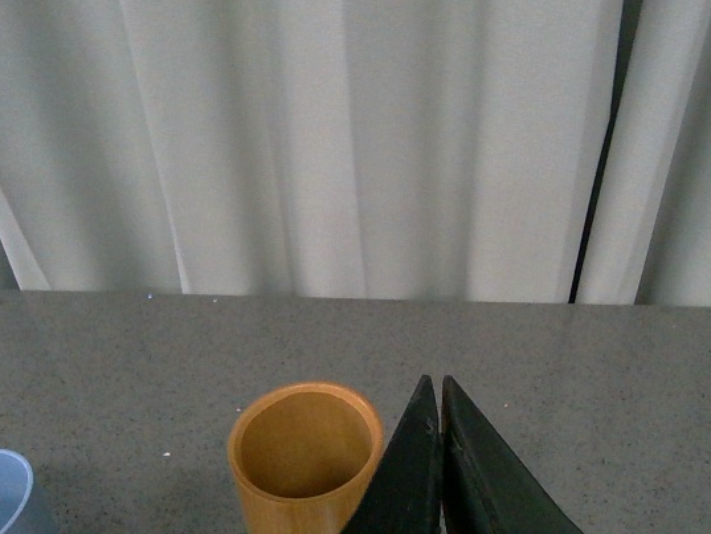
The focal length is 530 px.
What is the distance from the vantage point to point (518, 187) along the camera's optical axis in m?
0.525

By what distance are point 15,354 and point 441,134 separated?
492mm

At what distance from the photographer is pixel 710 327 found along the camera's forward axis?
0.537m

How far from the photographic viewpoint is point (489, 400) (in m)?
0.467

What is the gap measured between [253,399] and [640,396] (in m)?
0.349

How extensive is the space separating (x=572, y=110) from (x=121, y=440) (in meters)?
0.489

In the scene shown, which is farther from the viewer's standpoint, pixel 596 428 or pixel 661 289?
pixel 661 289

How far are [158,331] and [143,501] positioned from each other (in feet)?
0.710

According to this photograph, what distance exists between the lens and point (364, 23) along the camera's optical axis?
0.453 meters

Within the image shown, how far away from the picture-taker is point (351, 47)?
46.3 cm

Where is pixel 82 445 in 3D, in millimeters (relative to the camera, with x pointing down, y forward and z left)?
(149, 444, 226)

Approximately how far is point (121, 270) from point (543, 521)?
2.224 feet

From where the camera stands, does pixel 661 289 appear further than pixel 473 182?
Yes

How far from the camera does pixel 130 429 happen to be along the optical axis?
45.7 centimetres

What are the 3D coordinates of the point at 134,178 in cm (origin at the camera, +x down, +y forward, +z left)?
(-9.9, 59.8, 24.6)

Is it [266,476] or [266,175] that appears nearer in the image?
[266,476]

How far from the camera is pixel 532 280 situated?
0.582 m

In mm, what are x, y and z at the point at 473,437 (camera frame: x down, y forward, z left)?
(26, 79, -18)

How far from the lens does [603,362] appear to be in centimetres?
50.2

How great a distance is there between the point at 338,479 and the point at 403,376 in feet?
0.603

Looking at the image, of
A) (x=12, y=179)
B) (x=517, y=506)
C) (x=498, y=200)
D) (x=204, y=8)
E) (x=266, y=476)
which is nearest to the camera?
(x=517, y=506)

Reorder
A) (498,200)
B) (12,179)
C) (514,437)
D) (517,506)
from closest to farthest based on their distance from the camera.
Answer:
1. (517,506)
2. (514,437)
3. (498,200)
4. (12,179)

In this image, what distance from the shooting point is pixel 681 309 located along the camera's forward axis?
57.0cm
